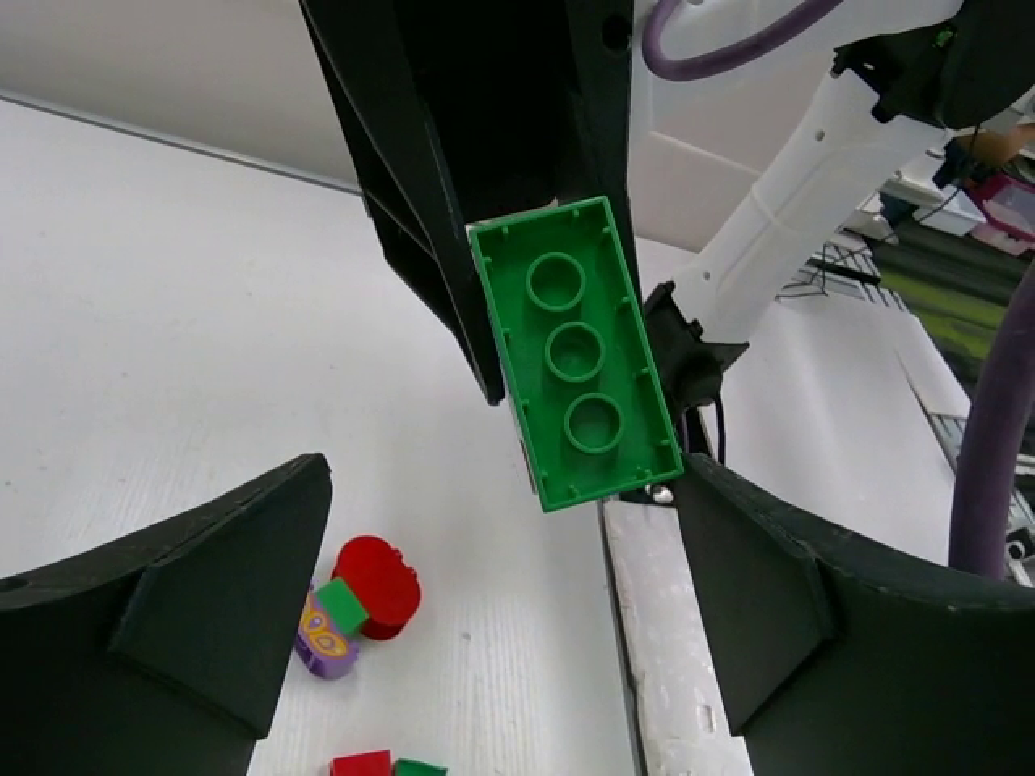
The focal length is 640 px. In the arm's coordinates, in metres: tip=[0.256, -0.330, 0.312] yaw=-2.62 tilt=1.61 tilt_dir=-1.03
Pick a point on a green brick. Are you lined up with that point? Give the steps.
Green brick: at (573, 346)
Going straight down, the gripper lands at: (497, 465)
Gap right in the picture ~ 0.007 m
Gap up in the picture ~ 0.012 m
Picture right, in the arm's axes = (cos(yaw), sin(yaw)) = (cos(-2.62), sin(-2.62)) = (-0.867, -0.498)
Picture up, in the arm's axes = (-sin(yaw), cos(yaw)) = (0.498, -0.867)
Move = gap right * picture right + gap up * picture up = 0.007 * (-0.867, -0.498) + 0.012 * (0.498, -0.867) = (0.000, -0.014) m
Goal = tip + move = (0.256, -0.330) + (0.000, -0.014) = (0.256, -0.344) m
Length of the move = sqrt(0.000**2 + (-0.014)**2) = 0.014 m
Lined up (within 0.02 m)? 0.014 < 0.02, so yes
